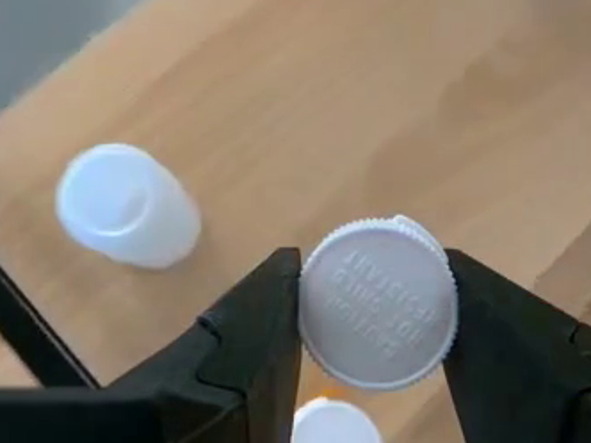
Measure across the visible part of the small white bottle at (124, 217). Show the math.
Actual span ≈ 3.1 cm
Endpoints: (106, 257), (152, 159)
Span in pixels = √((152 - 106)² + (257 - 159)²) = 108 px
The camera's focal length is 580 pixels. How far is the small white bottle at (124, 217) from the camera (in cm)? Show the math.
Depth = focal length · actual span / span in pixels = 580 · 3.1 / 108 = 16.6 cm
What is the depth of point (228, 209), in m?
0.225
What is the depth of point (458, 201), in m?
0.228
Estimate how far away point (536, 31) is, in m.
0.247
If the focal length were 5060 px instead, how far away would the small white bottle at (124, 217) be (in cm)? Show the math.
Depth = focal length · actual span / span in pixels = 5060 · 3.1 / 108 = 145.2 cm
